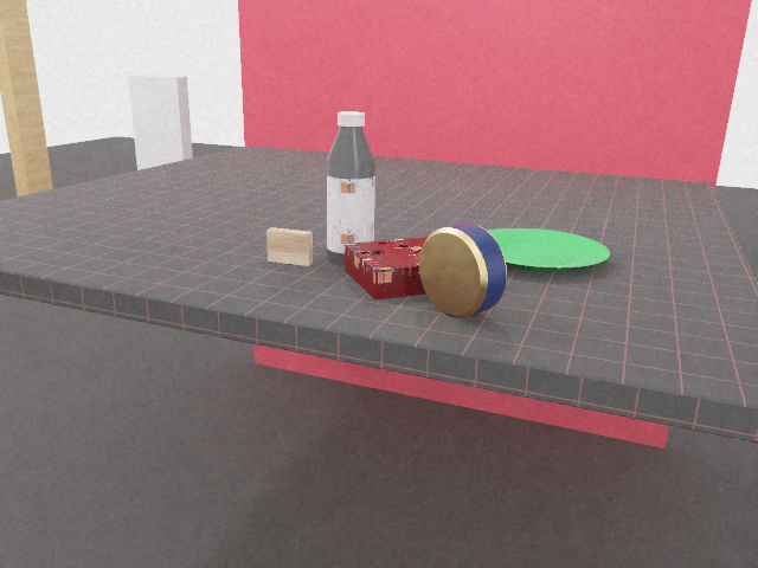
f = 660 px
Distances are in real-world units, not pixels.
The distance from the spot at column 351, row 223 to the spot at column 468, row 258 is 0.20 m.
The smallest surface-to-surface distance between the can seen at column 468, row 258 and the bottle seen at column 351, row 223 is 0.13 m.
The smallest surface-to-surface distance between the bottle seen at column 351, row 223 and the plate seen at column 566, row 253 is 0.11 m.
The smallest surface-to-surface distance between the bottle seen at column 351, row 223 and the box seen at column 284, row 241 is 0.02 m.
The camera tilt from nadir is 70°.
